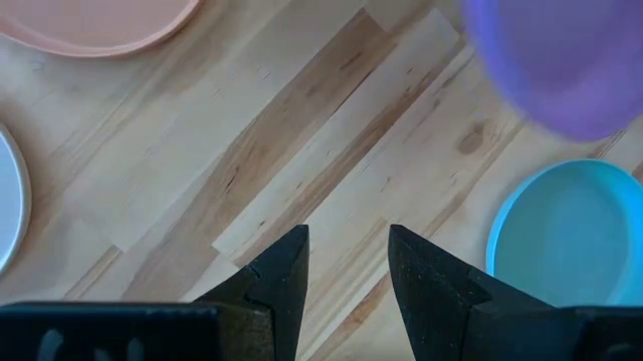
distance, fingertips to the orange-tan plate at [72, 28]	26.5 cm
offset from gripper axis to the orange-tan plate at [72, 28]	left 19.3 cm / up 8.2 cm
